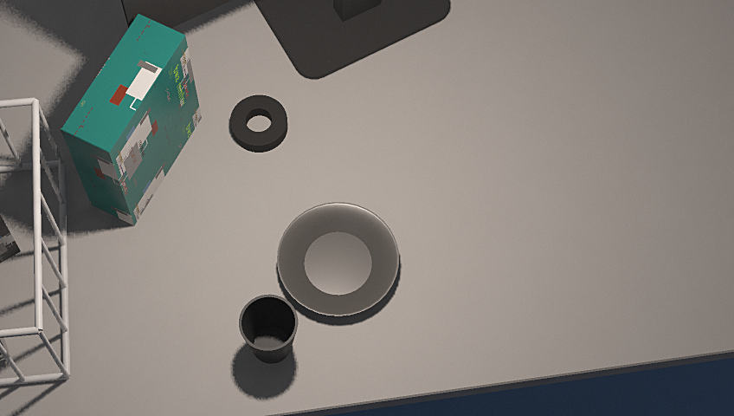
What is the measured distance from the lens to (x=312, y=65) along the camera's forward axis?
5.644ft

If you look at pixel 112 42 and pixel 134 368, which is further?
pixel 112 42

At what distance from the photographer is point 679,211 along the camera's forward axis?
5.447ft

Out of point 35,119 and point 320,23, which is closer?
point 35,119

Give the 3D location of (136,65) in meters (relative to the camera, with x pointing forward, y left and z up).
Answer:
(1.500, 0.251, 0.155)

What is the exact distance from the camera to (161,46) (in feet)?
4.955

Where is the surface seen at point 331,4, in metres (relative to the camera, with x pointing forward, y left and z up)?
(1.756, 0.045, 0.259)

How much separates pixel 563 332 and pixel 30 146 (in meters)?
0.680

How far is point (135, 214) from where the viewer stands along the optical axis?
1624 mm

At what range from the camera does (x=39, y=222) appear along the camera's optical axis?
145.8 cm

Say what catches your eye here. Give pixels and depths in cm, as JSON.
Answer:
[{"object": "plate", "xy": [338, 258], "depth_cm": 162.3}]

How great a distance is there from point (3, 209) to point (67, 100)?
6.28 inches

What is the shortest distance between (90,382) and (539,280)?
1.746 ft

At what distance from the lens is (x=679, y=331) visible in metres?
1.598

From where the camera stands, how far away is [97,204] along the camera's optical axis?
1.634 metres

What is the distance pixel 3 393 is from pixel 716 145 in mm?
900

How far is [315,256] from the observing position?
1.623 meters

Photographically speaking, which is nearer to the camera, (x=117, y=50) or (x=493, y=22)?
(x=117, y=50)
